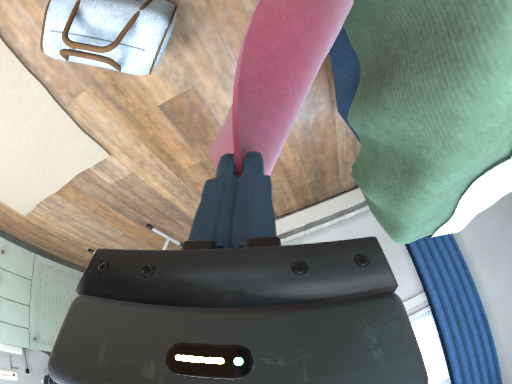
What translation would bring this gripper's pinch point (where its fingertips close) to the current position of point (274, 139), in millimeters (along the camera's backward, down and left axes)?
(-20, -26, -22)

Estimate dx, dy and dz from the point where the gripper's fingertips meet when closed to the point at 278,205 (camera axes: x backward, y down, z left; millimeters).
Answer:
(-1347, 98, -150)

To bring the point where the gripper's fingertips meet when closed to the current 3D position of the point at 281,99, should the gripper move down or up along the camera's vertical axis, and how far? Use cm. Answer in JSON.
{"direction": "up", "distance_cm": 5.6}

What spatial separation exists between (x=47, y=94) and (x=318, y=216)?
4.961 feet

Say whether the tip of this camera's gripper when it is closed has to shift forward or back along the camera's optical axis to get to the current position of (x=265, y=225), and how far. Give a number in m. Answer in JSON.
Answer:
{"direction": "back", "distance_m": 0.064}

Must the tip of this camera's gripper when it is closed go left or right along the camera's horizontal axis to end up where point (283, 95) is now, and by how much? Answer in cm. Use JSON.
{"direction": "right", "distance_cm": 2.9}

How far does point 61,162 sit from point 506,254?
2.527 m

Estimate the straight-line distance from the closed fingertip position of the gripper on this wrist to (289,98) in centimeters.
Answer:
7.3

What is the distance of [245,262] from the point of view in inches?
2.51

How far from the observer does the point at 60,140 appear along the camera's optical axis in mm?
705

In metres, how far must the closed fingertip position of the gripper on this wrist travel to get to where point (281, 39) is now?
0.110

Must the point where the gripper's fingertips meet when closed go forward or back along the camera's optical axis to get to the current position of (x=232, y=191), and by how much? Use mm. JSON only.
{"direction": "back", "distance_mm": 41}

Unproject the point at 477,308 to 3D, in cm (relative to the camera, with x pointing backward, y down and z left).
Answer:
(-78.0, 62.7, -119.2)

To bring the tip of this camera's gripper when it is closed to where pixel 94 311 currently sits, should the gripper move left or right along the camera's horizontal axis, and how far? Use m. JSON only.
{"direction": "left", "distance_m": 0.036}

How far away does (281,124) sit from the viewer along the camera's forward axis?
0.580 feet

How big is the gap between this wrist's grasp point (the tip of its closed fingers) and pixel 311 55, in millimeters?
124

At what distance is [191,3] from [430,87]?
61.9 centimetres

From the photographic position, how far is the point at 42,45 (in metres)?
0.290

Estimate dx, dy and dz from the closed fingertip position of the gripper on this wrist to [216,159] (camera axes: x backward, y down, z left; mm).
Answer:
(-173, -32, 46)

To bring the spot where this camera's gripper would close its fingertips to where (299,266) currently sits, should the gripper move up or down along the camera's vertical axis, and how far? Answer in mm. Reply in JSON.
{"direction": "down", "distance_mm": 33}
